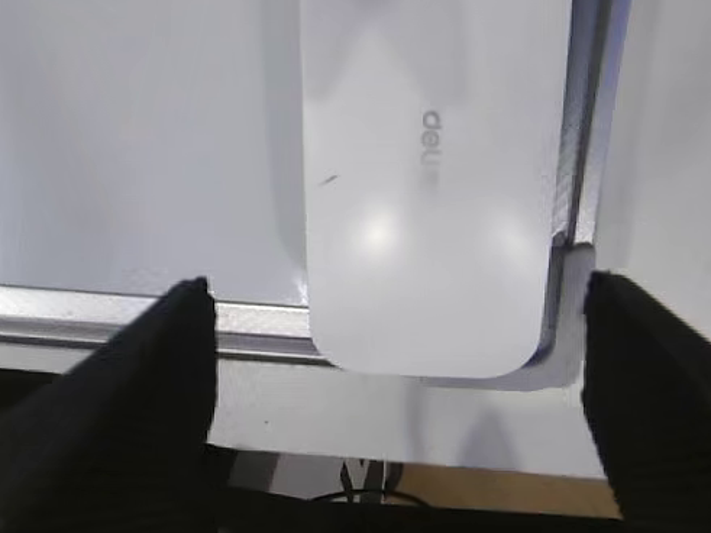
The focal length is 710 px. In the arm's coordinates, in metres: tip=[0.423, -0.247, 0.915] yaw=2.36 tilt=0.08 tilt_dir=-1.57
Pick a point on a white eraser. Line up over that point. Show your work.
White eraser: pixel (427, 125)
Where the gripper would land: (404, 197)
Gap right in the image ≈ 0.006 m
Gap up in the image ≈ 0.018 m
Image right, in the arm's axes = (cos(yaw), sin(yaw)) = (cos(2.36), sin(2.36)) = (-0.710, 0.704)
Image up, in the arm's axes = (-sin(yaw), cos(yaw)) = (-0.704, -0.710)
Move = gap right * image right + gap up * image up = 0.006 * (-0.710, 0.704) + 0.018 * (-0.704, -0.710) = (-0.017, -0.009) m
Goal = tip + move = (0.423, -0.247) + (-0.017, -0.009) = (0.406, -0.256) m
Length of the move = sqrt((-0.017)^2 + (-0.009)^2) = 0.019 m
Lined up already (within 0.02 m)? 0.019 < 0.02, so yes
